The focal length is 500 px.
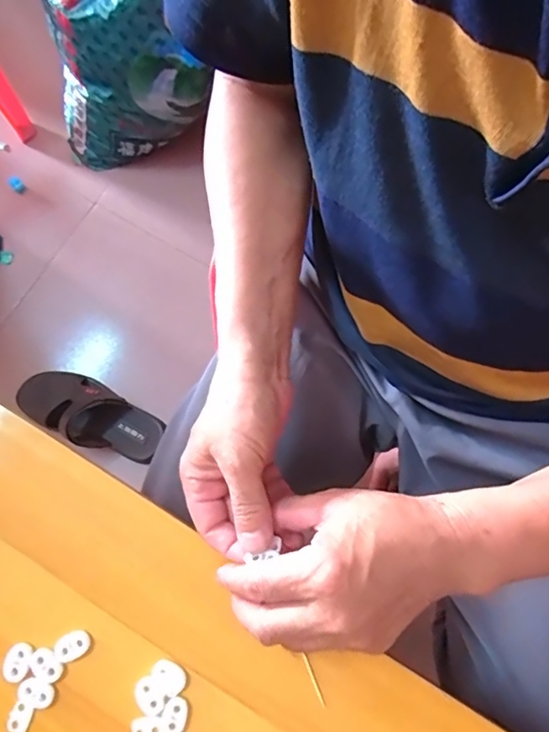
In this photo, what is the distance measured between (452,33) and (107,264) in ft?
2.860

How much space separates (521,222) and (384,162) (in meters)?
0.080

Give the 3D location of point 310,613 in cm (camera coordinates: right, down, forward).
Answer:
(2.0, 13.7, 27.6)

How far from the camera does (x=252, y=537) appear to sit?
0.311 m

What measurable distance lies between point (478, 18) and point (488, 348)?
21.1 cm

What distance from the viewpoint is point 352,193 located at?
31.3cm

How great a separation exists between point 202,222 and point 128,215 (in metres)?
0.150

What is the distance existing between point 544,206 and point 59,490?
35.5 centimetres

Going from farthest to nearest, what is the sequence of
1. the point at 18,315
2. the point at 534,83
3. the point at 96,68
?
the point at 18,315 > the point at 96,68 > the point at 534,83

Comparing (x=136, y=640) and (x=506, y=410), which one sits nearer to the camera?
(x=136, y=640)

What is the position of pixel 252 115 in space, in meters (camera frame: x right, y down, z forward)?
(-0.016, -0.178, 0.354)

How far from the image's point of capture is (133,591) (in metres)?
0.347

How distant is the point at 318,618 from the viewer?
0.896 ft

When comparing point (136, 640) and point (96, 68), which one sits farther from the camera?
point (96, 68)

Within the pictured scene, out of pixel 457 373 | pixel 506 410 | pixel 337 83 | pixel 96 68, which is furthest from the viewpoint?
pixel 96 68

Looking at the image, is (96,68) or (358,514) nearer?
(358,514)

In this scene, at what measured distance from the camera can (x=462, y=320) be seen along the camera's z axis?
33.5 cm

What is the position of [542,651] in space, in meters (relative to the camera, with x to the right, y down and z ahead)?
(0.234, 0.249, 0.434)

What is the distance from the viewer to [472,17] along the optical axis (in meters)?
0.193

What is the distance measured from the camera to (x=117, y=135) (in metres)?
0.900

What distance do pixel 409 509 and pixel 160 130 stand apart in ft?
2.752

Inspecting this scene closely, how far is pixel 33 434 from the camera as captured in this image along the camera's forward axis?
1.198 feet

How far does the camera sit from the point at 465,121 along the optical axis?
0.765ft
